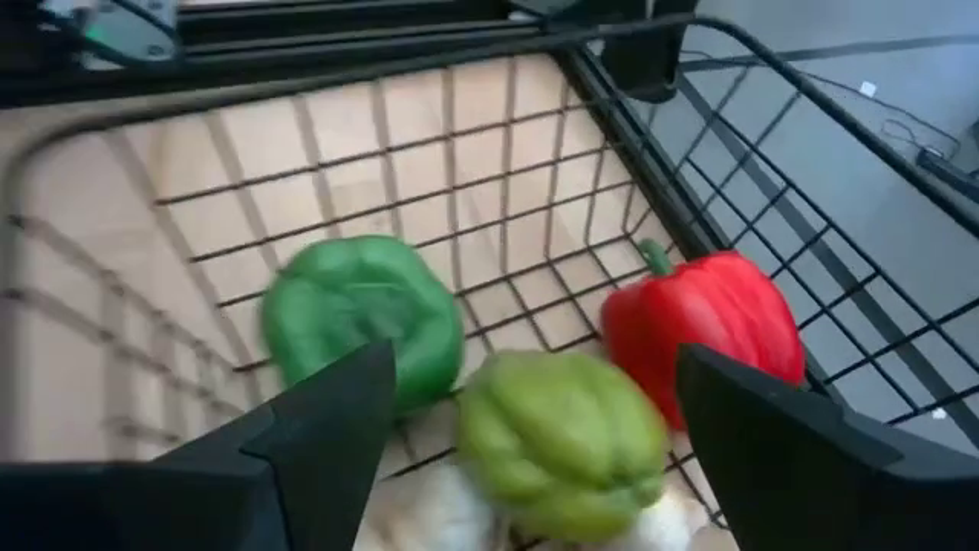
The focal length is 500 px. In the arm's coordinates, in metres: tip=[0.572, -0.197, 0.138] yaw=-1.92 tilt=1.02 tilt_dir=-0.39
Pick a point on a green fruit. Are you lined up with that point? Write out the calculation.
Green fruit: pixel (562, 429)
Spot straight below the gripper: (511, 456)
Gap right in the image ≈ 0.016 m
Gap up in the image ≈ 0.007 m
Image right, in the arm's axes = (cos(yaw), sin(yaw)) = (cos(-1.92), sin(-1.92)) = (-0.342, -0.940)
Image up, in the arm's axes = (-sin(yaw), cos(yaw)) = (0.940, -0.342)
Move = gap right × image right + gap up × image up = 0.016 × (-0.342, -0.940) + 0.007 × (0.940, -0.342) = (0.001, -0.017) m
Goal = tip + move = (0.572, -0.197) + (0.001, -0.017) = (0.573, -0.214) m
Length of the move = √(0.001² + (-0.017)²) = 0.017 m
Lined up (within 0.02 m)? 0.017 < 0.02, so yes
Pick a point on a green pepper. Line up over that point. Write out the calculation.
Green pepper: pixel (355, 296)
Spot straight below the gripper: (511, 456)
Gap right in the image ≈ -0.056 m
Gap up in the image ≈ 0.052 m
Image right, in the arm's axes = (cos(yaw), sin(yaw)) = (cos(-1.92), sin(-1.92)) = (-0.342, -0.940)
Image up, in the arm's axes = (-sin(yaw), cos(yaw)) = (0.940, -0.342)
Move = gap right × image right + gap up × image up = -0.056 × (-0.342, -0.940) + 0.052 × (0.940, -0.342) = (0.068, 0.035) m
Goal = tip + move = (0.572, -0.197) + (0.068, 0.035) = (0.640, -0.162) m
Length of the move = √(0.068² + 0.035²) = 0.076 m
Lined up before the move (within 0.02 m)? 0.076 ≥ 0.02, so no
